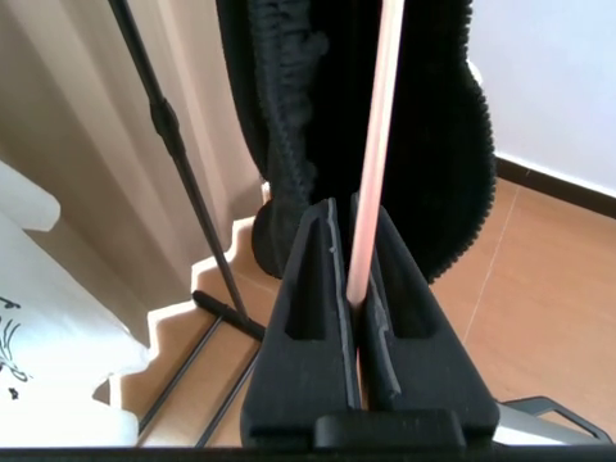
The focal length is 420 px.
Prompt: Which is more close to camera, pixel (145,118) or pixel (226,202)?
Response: Pixel (145,118)

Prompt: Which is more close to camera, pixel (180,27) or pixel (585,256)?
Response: Pixel (180,27)

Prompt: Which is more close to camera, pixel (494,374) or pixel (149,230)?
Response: Pixel (149,230)

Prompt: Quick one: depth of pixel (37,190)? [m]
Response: 0.595 m

